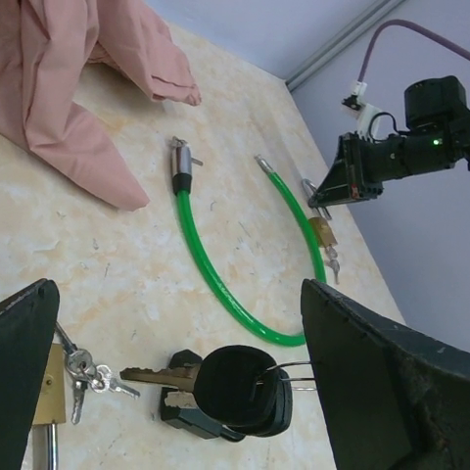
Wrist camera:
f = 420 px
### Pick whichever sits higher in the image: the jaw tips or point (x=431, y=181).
point (x=431, y=181)

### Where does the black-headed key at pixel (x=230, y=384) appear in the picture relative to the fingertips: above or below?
below

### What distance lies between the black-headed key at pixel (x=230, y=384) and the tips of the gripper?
approx 4.4 cm

